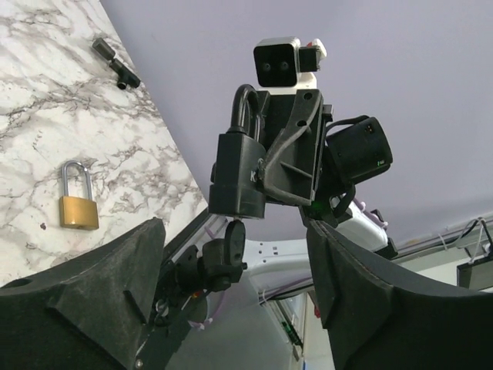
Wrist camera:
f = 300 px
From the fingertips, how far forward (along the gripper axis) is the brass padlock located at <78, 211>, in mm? 179 mm
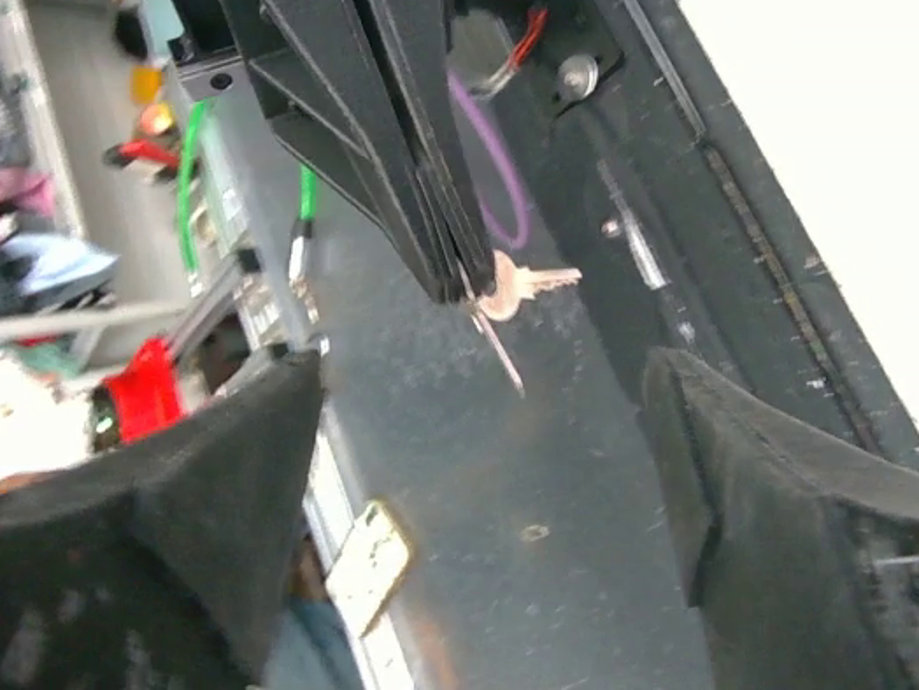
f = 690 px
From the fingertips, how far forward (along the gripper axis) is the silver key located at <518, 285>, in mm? 31 mm
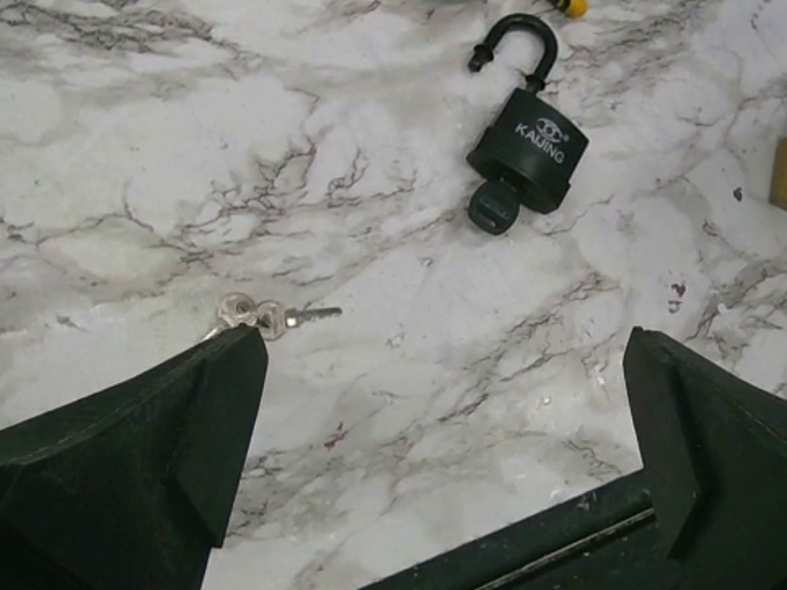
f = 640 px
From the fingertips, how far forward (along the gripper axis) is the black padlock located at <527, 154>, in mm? 182 mm
